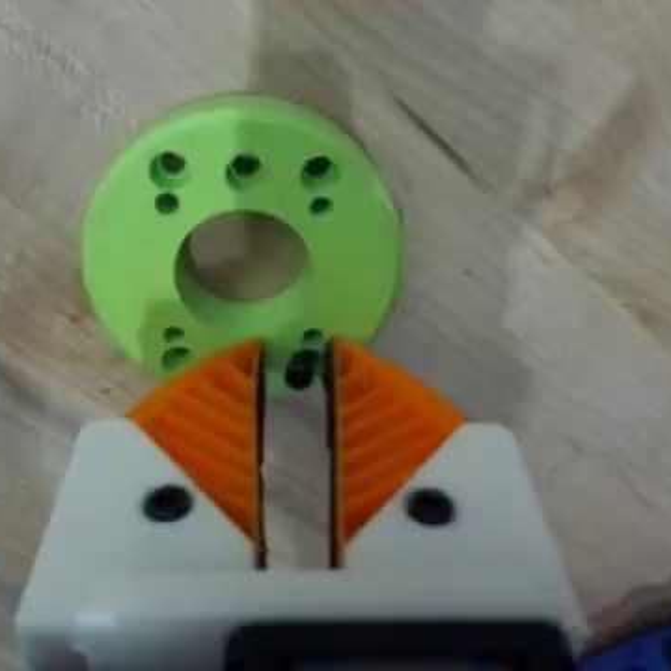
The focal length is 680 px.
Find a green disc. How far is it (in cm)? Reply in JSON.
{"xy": [358, 222], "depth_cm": 17.9}
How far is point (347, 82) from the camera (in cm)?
18.1
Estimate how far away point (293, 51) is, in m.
0.18
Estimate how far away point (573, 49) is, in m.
0.18
